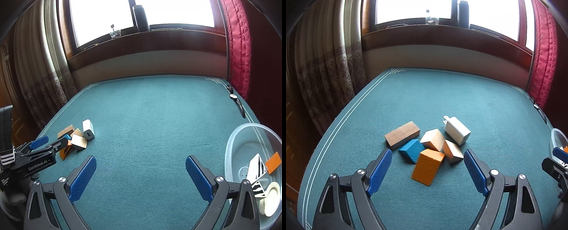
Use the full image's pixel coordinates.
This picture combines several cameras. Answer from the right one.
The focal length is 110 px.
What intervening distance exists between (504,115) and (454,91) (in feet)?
0.561

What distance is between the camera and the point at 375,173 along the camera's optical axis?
0.237ft

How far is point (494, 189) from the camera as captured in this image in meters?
0.050

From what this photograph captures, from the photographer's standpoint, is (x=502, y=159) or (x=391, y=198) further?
(x=502, y=159)

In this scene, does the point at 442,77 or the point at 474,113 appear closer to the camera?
the point at 474,113

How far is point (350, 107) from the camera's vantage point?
25.6 cm

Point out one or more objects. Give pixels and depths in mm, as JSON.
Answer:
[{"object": "orange block", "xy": [427, 166], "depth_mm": 134}]

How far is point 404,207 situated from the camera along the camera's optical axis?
0.350ft

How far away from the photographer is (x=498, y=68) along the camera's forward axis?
0.456m

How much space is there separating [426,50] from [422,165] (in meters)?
0.538

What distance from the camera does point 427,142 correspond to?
172 mm

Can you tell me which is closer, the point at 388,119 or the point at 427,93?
the point at 388,119

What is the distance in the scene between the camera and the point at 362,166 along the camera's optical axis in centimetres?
14.4

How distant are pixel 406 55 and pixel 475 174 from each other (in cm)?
59.9

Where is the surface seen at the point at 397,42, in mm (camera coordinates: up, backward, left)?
(417, -460, 159)

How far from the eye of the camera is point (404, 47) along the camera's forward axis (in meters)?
0.478

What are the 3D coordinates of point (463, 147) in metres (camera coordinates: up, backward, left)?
(-0.049, -0.182, -0.065)

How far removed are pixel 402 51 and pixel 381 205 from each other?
0.625 m
